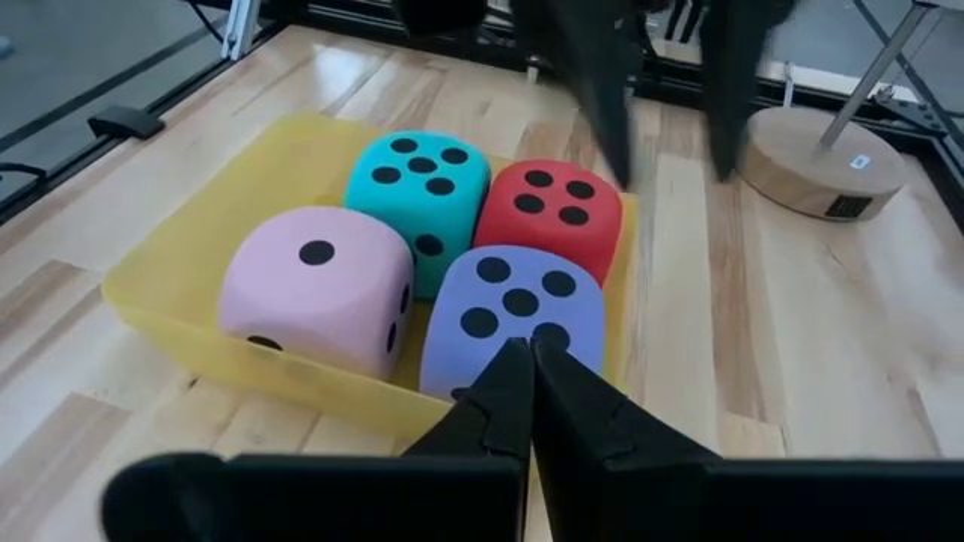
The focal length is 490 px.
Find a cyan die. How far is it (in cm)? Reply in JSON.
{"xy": [419, 173], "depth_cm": 28.9}
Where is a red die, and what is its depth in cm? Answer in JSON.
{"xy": [553, 208], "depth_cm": 27.7}
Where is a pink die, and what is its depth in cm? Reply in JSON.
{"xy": [317, 294], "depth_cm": 22.3}
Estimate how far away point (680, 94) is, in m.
0.537
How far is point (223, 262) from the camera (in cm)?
31.8
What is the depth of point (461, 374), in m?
0.213
